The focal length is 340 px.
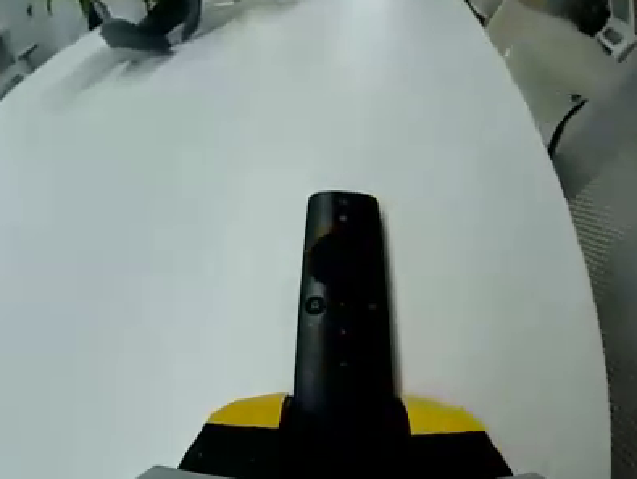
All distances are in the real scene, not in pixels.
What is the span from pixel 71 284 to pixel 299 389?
16.6 cm

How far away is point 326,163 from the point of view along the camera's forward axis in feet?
0.711

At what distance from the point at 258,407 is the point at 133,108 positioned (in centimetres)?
33.6

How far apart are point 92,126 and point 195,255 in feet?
0.828

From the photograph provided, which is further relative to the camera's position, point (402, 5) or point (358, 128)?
point (402, 5)

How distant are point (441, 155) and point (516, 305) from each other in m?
0.114

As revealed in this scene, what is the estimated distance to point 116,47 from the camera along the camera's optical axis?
1.185ft

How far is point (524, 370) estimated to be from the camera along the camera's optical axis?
0.123 metres

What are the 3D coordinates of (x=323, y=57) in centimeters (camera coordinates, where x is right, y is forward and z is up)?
(0.2, 33.3, 19.7)

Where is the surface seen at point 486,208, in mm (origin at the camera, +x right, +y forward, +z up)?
(97, 181, 17)

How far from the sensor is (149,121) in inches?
11.12

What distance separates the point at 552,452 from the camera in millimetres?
98

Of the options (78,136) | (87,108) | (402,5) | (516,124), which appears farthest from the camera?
(402,5)

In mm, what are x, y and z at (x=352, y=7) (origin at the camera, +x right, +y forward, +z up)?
(50, 479, 392)

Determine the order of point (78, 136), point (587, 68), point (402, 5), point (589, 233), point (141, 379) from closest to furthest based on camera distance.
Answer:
point (141, 379) < point (589, 233) < point (78, 136) < point (402, 5) < point (587, 68)

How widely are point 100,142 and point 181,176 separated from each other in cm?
13.5

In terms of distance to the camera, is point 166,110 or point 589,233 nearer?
point 589,233

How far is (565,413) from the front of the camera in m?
0.107

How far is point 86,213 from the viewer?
0.213 meters

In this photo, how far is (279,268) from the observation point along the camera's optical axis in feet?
0.561

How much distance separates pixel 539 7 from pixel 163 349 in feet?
14.800

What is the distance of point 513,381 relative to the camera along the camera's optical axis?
0.122 metres
